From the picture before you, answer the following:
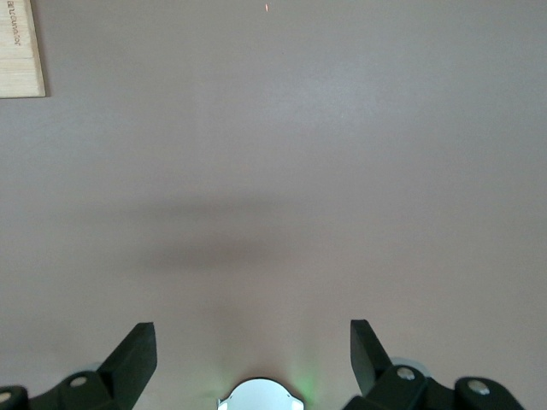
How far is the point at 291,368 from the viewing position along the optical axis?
0.715 metres

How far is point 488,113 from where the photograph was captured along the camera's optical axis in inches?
23.66

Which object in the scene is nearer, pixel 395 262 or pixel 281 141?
pixel 281 141

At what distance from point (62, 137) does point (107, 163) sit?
96mm

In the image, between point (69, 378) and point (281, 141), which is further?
point (281, 141)

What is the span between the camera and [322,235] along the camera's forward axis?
654 mm

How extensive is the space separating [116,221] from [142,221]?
5.2cm

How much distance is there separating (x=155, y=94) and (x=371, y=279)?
1.808 feet

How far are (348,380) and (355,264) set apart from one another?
0.269m

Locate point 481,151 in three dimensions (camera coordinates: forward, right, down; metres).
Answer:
(0.614, 0.386, -0.103)

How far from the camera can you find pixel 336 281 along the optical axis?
672 millimetres

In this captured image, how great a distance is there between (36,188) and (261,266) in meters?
0.473

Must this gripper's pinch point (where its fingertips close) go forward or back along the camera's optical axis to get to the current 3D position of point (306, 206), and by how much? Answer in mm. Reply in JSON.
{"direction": "forward", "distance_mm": 480}

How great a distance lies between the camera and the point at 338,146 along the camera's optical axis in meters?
0.620

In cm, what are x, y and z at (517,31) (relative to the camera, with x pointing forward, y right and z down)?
(57.3, 42.2, -30.6)

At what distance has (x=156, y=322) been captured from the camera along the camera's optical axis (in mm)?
701

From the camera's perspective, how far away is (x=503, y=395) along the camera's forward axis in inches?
3.65

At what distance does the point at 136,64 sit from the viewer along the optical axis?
60.0 centimetres

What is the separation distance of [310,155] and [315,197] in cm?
8.1

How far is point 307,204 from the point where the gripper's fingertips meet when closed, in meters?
0.489

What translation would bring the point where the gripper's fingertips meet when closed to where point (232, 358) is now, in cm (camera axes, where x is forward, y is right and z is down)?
(55.0, -8.4, 27.0)

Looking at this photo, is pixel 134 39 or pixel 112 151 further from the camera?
pixel 112 151

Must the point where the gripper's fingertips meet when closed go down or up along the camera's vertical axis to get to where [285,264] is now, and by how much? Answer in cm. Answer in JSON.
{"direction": "down", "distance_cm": 5.7}

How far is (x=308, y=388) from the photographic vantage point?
724mm

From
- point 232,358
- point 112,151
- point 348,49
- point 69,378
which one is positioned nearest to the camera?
point 69,378

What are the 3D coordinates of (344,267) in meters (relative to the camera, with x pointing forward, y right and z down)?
(0.666, 0.138, 0.124)

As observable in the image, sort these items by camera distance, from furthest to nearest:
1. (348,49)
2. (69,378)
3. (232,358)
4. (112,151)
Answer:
(232,358) → (112,151) → (348,49) → (69,378)
